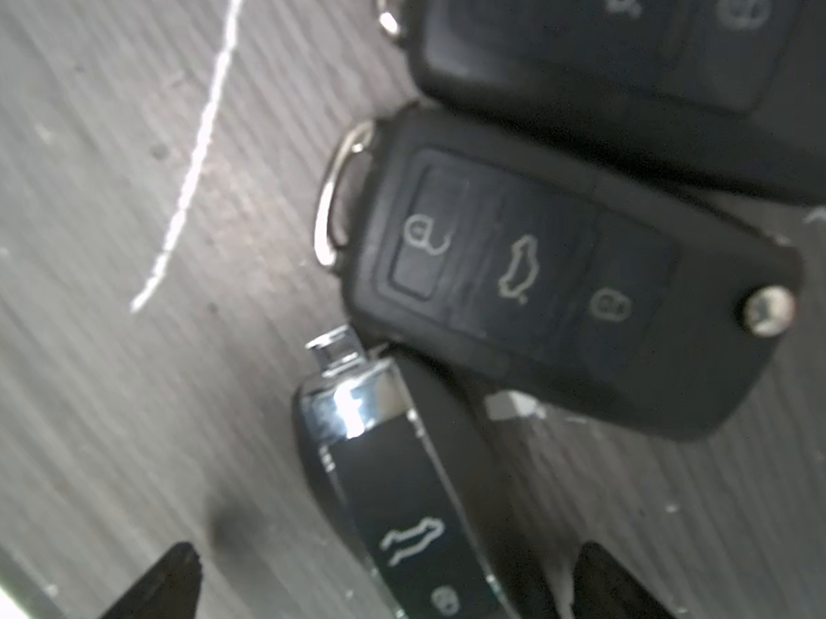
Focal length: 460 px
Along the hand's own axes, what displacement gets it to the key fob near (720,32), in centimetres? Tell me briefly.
3.6 centimeters to the right, 8.9 centimeters up and 0.2 centimeters back, gripper frame.
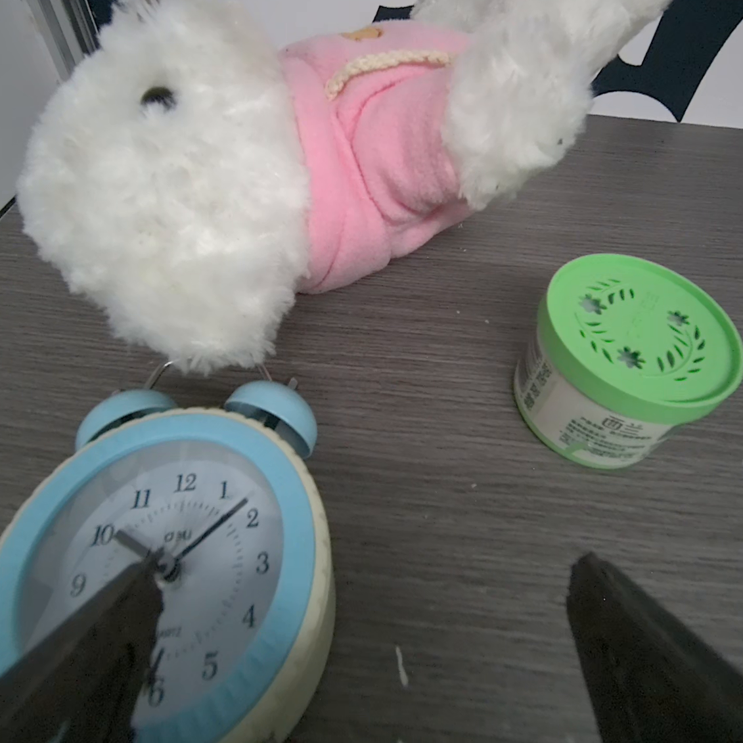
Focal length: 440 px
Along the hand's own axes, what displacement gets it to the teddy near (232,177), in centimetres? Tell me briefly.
4.1 centimeters to the left, 6.8 centimeters up and 8.7 centimeters forward, gripper frame.
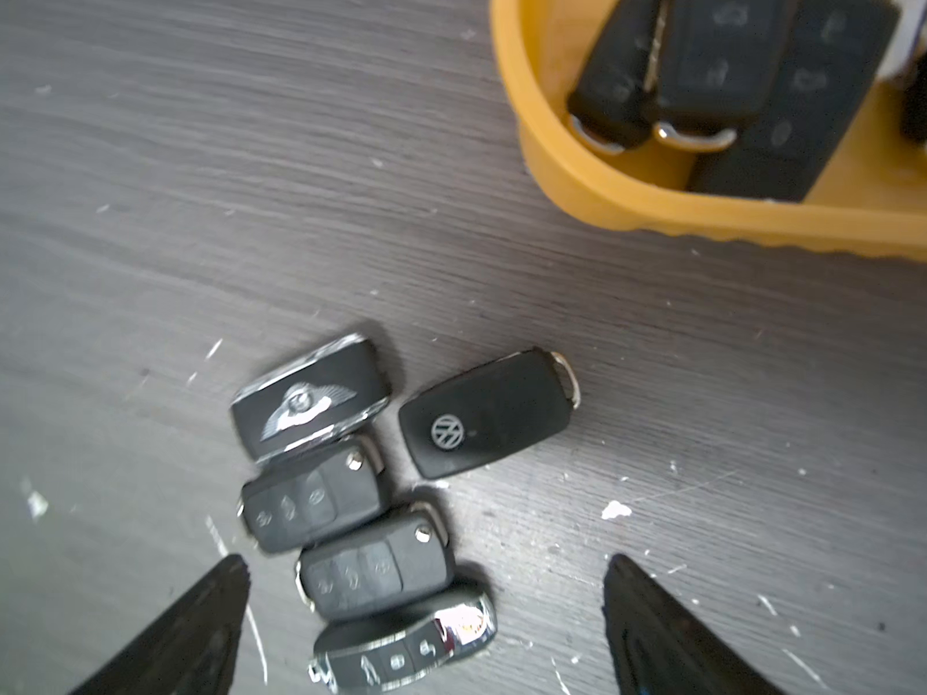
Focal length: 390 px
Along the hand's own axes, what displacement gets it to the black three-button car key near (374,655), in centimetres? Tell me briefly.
2.5 centimeters to the left, 7.6 centimeters down and 2.2 centimeters forward, gripper frame.
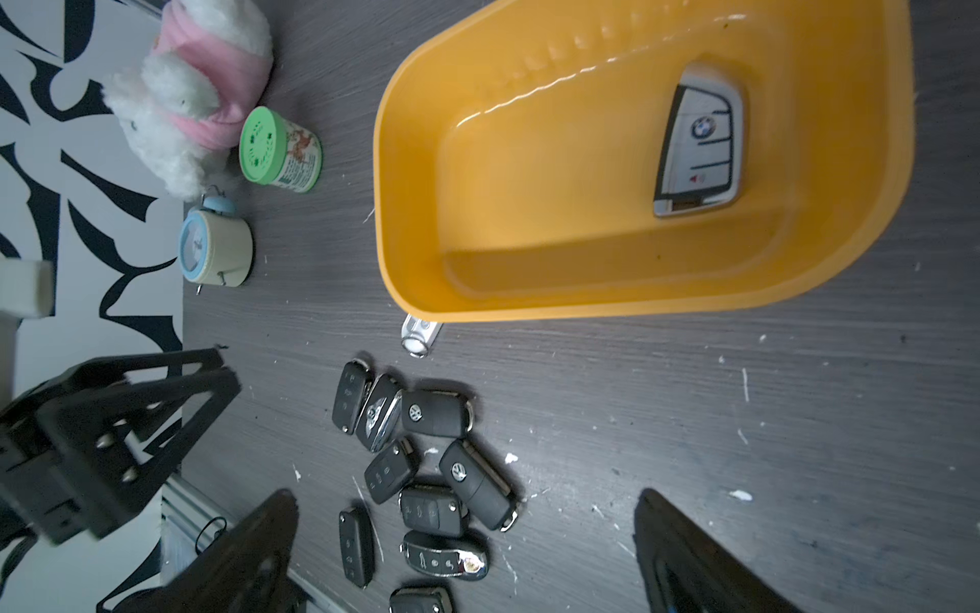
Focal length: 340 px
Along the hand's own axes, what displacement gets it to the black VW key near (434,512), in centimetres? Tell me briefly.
3.5 centimeters to the left, 17.6 centimeters down and 11.9 centimeters forward, gripper frame.
